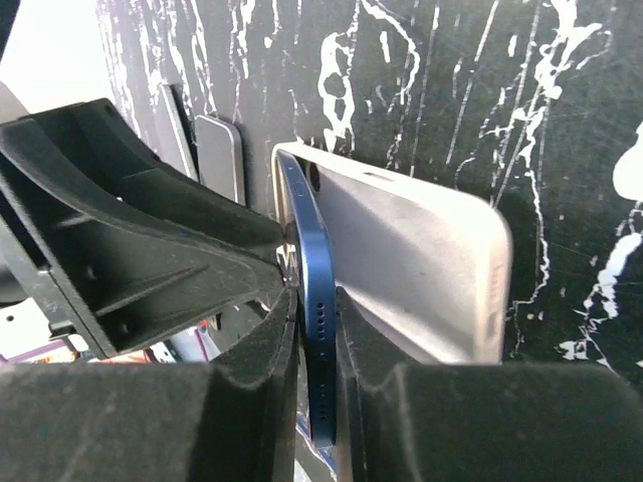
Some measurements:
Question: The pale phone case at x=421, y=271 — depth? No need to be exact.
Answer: 0.16 m.

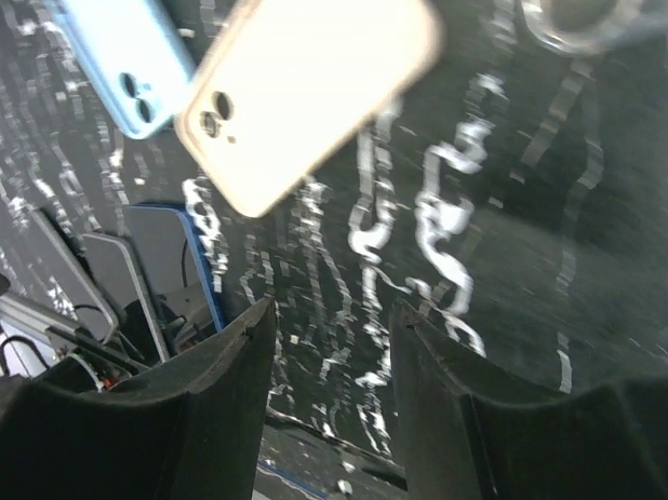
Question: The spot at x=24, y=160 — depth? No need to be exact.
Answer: 0.40 m.

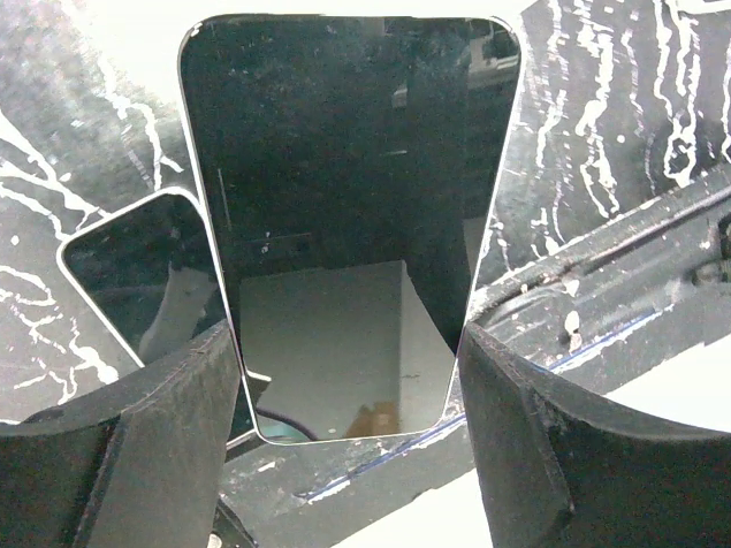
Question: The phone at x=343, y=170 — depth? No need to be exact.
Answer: 0.11 m.

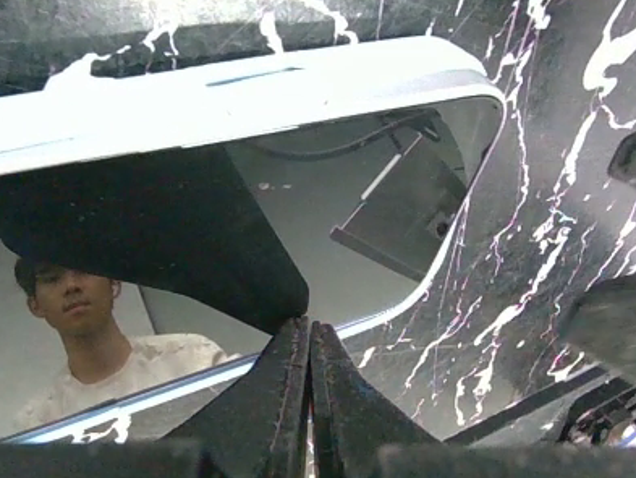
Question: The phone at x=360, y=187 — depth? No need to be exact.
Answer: 0.12 m.

